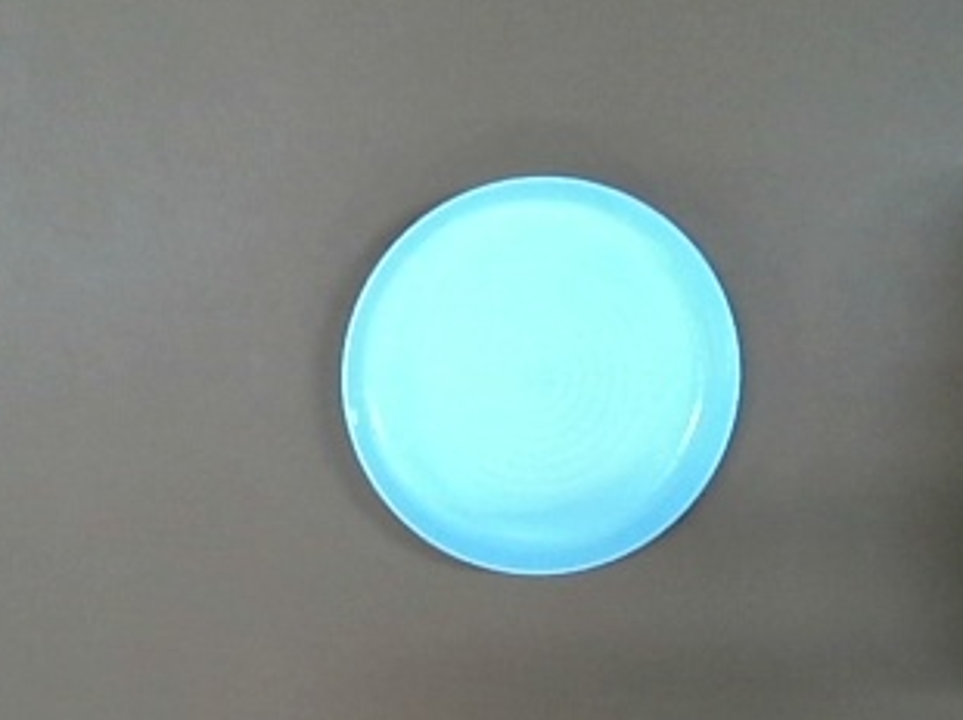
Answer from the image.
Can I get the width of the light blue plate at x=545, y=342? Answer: approx. 19 cm
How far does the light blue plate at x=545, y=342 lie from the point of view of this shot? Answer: approx. 58 cm
